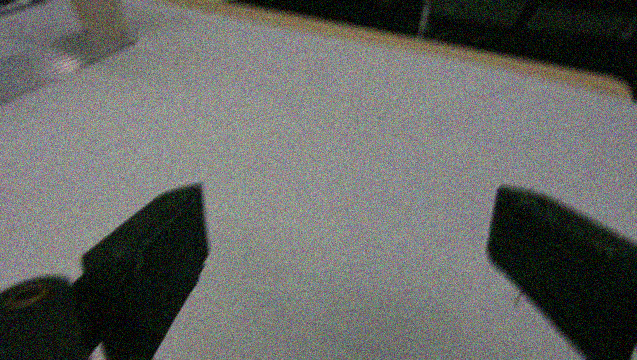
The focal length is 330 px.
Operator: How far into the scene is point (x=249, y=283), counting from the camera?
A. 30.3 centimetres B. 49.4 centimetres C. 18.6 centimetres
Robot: C.
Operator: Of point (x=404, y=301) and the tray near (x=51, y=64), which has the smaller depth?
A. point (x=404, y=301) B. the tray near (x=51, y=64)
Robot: A.
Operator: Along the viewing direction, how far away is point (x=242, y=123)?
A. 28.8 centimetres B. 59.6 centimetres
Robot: A.
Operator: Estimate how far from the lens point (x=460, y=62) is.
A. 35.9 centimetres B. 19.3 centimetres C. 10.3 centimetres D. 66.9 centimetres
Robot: A.
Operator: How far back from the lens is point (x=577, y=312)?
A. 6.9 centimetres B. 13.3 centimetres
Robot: A.
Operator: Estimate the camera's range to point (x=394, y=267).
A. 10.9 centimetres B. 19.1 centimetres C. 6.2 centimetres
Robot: B.
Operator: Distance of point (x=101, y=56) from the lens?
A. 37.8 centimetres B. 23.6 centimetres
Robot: A.
